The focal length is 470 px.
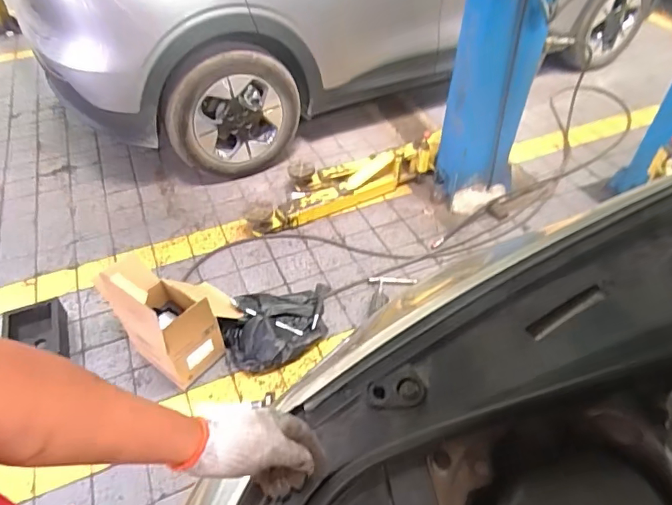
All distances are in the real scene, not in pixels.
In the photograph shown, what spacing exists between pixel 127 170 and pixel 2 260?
791mm

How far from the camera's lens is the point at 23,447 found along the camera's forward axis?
15.18 inches

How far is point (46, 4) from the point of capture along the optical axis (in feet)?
6.957

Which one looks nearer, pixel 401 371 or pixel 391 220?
pixel 401 371

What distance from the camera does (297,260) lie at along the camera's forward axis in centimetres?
199.0

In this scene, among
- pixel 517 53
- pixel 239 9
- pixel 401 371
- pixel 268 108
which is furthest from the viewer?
pixel 268 108

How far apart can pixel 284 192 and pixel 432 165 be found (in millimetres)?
709

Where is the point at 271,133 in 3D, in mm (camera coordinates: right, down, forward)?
(-316, -584, 2341)

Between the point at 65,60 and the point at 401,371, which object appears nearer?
the point at 401,371

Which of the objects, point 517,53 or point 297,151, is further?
point 297,151

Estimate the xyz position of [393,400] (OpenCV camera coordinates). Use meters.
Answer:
(0.074, 0.191, 0.610)

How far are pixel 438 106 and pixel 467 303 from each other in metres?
2.198

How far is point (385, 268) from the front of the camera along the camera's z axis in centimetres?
193.5

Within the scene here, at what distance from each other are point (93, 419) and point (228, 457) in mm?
140

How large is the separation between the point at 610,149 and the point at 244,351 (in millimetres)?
2072

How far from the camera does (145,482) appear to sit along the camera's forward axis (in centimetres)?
136.9

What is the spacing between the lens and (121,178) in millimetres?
2631

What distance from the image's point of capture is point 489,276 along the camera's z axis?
699 mm

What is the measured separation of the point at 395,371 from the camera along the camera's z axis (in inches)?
24.71

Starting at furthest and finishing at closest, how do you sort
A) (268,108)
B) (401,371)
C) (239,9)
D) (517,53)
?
(268,108)
(239,9)
(517,53)
(401,371)

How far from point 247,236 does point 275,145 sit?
525mm

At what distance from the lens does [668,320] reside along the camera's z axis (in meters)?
0.596

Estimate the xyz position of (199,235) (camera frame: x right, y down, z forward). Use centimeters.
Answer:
(-61.5, -7.7, 214.2)
